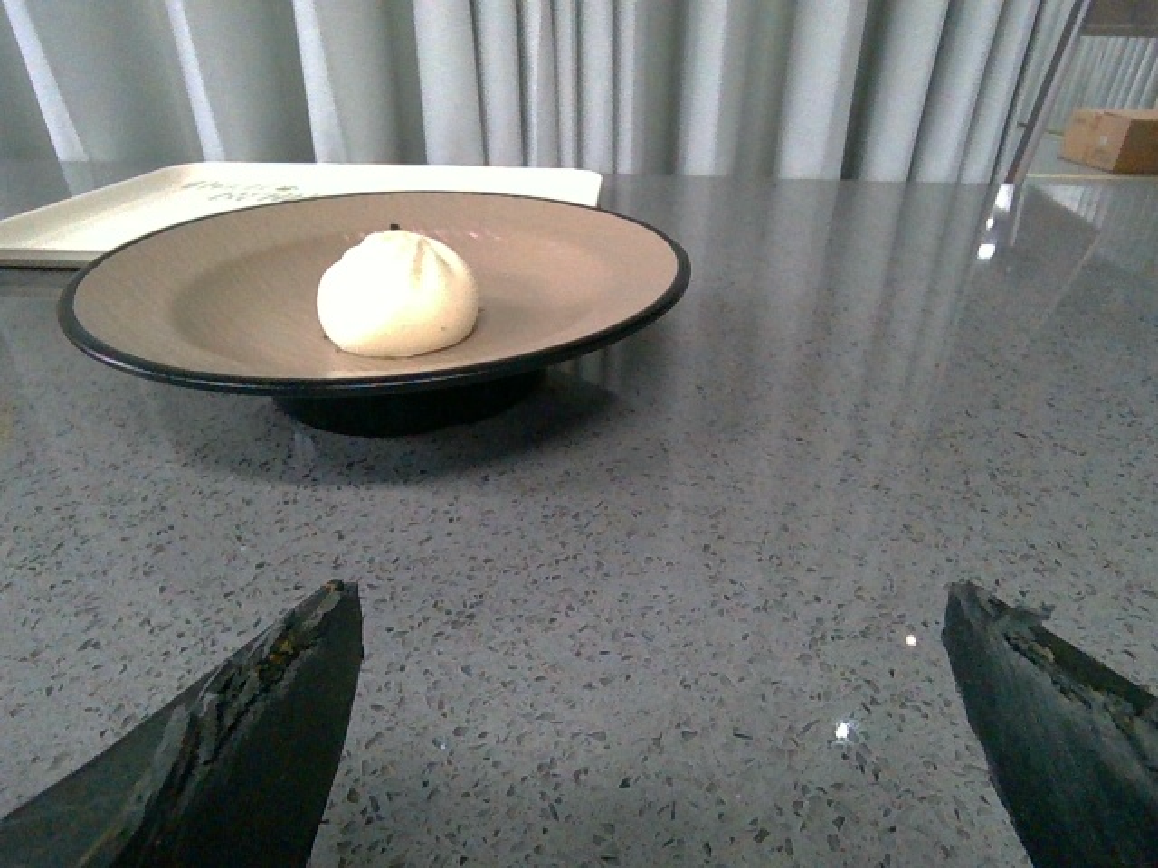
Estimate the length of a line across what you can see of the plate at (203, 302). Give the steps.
True size ≈ 20.5 cm
Opposite edges: (60, 318), (688, 270)
Size in pixels = √((688 - 60)² + (318 - 270)²) = 630 px
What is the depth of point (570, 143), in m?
0.685
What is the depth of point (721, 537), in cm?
20.8
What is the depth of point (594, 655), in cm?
16.9
